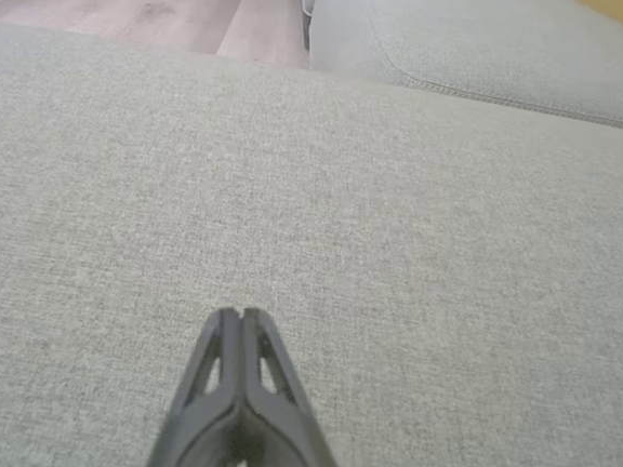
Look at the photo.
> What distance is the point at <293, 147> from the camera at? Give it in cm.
28.2 centimeters
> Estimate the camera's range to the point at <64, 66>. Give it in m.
0.330 meters
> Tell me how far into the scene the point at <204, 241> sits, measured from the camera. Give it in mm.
204 millimeters
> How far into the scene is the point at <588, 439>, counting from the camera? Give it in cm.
17.2 centimeters
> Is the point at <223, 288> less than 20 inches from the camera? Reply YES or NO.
YES
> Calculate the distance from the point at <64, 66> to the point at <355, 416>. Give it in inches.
11.5 inches
